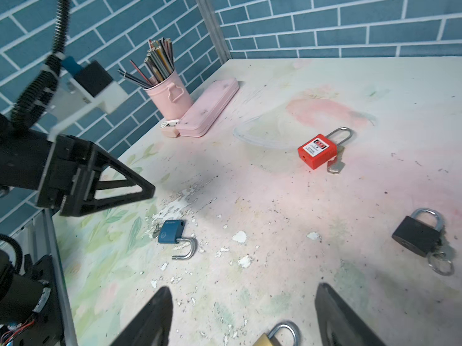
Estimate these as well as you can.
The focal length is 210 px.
Sweeping your eyes across this photo in one direction, from which side, left or right, should you start so that the black padlock @ (x=418, y=237) is seen before the red padlock @ (x=317, y=151)? right
From the camera's view, would pushing the blue padlock @ (x=172, y=228) on its right side make it slide toward the red padlock @ (x=317, y=151)? no
Suppose a person claims the black padlock @ (x=418, y=237) is farther from the lens than the red padlock @ (x=317, y=151). Is that person right or wrong? wrong
If the camera had to face the black padlock @ (x=418, y=237) squarely, which way would it rotate, left or right? right
First claim: the blue padlock @ (x=172, y=228) is nearer the camera than the black padlock @ (x=418, y=237). Second claim: the black padlock @ (x=418, y=237) is nearer the camera than the blue padlock @ (x=172, y=228). Which is false, the second claim or the first claim? the first claim
Were the photo printed and hung upside down on a wall, which of the red padlock @ (x=317, y=151) or the black padlock @ (x=418, y=237) would be seen nearer the floor? the red padlock
